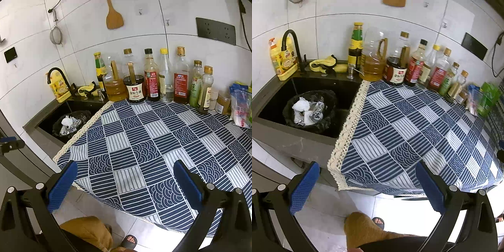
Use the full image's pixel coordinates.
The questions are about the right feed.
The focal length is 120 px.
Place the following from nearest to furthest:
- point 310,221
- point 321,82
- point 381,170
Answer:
point 381,170, point 321,82, point 310,221

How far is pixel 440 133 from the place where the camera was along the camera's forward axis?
0.409m

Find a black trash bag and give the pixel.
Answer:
(289, 116)

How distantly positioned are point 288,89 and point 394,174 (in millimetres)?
644

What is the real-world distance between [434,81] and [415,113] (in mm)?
246

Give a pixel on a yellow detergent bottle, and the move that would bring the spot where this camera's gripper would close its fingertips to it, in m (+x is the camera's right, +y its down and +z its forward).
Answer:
[282, 60], offset (-0.451, -0.375, 0.253)

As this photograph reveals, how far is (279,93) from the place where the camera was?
0.426 meters

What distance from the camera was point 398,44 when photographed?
406mm

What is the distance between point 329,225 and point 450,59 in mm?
1490

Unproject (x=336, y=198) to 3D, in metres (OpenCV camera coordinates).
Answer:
(-0.373, 0.669, 0.899)

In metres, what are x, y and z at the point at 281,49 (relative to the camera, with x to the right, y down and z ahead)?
(-0.335, -0.283, 0.255)

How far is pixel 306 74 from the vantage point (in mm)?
511

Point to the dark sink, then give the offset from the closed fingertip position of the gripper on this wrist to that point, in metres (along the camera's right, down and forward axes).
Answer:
(270,108), offset (-0.482, -0.125, 0.256)

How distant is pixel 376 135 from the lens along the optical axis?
356 mm

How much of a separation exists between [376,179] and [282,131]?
33.5 cm

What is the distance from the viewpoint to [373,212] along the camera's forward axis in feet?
2.934

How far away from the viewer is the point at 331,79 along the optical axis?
50.5 centimetres

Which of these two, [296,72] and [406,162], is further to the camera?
[296,72]

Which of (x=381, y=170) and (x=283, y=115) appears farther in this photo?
(x=283, y=115)

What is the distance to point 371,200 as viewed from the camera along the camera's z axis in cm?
95.9
